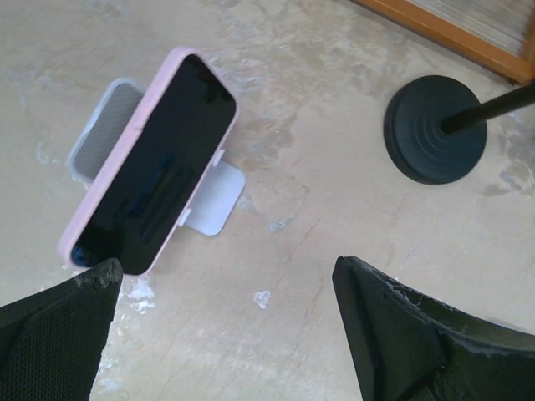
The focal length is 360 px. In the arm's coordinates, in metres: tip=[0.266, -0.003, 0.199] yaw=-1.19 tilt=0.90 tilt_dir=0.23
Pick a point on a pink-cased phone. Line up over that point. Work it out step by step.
Pink-cased phone: at (178, 54)
Spot straight below the gripper: (206, 242)
Error right in the image ≈ -0.027 m
Error up in the image ≈ 0.114 m
Image right, in the arm's axes = (cos(yaw), sin(yaw)) = (cos(-1.19), sin(-1.19)) = (0.372, -0.928)
Image up, in the arm's axes = (-sin(yaw), cos(yaw)) = (0.928, 0.372)
Move = error right × image right + error up × image up = -0.027 × (0.372, -0.928) + 0.114 × (0.928, 0.372) = (0.096, 0.067) m
Target = tip + move = (0.266, -0.003) + (0.096, 0.067) = (0.362, 0.064) m
Length of the move = √(0.096² + 0.067²) = 0.117 m
Already lined up (within 0.02 m)? 0.117 ≥ 0.02, so no
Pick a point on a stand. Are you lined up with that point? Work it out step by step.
Stand: at (436, 117)
Spot straight below the gripper: (206, 242)
Error right in the image ≈ 0.221 m
Error up in the image ≈ 0.122 m
Image right, in the arm's axes = (cos(yaw), sin(yaw)) = (cos(-1.19), sin(-1.19)) = (0.372, -0.928)
Image up, in the arm's axes = (-sin(yaw), cos(yaw)) = (0.928, 0.372)
Move = error right × image right + error up × image up = 0.221 × (0.372, -0.928) + 0.122 × (0.928, 0.372) = (0.195, -0.160) m
Target = tip + move = (0.266, -0.003) + (0.195, -0.160) = (0.461, -0.163) m
Length of the move = √(0.195² + (-0.160)²) = 0.252 m
Lined up (within 0.02 m)? 0.252 ≥ 0.02, so no
